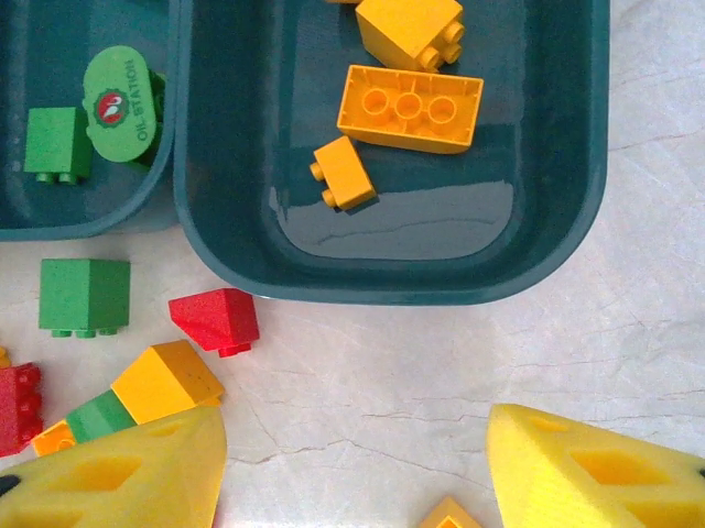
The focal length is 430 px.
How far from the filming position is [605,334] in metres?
0.203

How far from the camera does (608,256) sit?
204 mm

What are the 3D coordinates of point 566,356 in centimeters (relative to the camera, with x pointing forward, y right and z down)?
(20.6, 10.5, 4.4)

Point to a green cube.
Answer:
[83, 295]

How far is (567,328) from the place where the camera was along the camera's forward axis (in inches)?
8.12

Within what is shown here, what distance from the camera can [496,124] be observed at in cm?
21.6

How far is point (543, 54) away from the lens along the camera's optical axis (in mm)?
199

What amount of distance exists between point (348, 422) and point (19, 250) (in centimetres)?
23.6

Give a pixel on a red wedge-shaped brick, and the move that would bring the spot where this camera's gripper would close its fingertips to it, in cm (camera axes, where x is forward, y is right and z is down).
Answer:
[215, 319], offset (11.7, -6.6, -0.9)

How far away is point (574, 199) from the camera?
0.156 meters

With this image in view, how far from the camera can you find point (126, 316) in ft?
0.832

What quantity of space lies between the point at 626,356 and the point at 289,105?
0.212 meters

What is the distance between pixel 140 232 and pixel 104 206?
31 millimetres

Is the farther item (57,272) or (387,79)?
(57,272)

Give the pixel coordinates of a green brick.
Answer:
[55, 144]

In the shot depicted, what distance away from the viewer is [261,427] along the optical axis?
235mm

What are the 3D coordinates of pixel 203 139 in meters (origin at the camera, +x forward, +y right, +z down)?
(0.189, -0.063, -0.056)

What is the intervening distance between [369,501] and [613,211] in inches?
7.38

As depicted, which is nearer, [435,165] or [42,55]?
[435,165]

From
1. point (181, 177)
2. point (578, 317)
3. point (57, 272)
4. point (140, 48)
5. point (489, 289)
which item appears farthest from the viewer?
point (140, 48)
